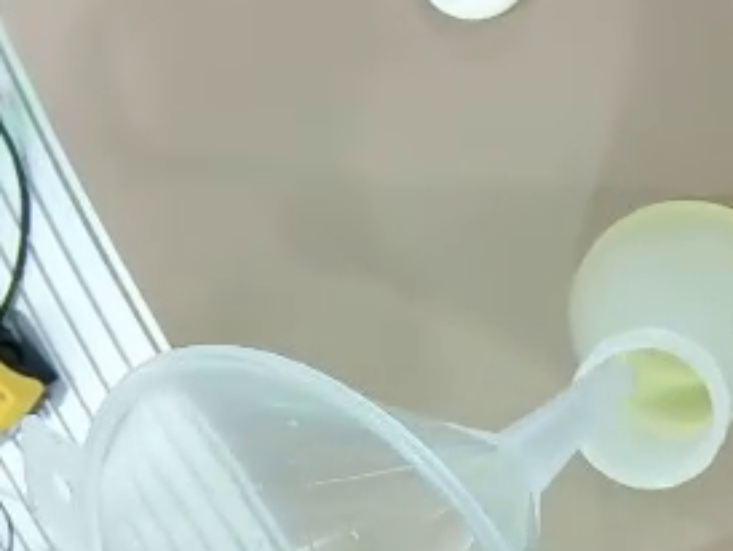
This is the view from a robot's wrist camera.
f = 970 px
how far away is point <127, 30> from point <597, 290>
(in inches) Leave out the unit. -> 11.4
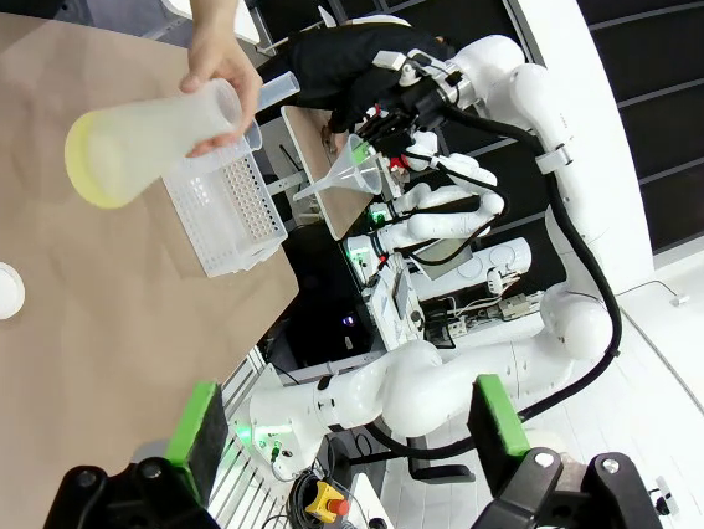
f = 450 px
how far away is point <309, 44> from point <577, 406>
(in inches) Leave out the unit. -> 122.9
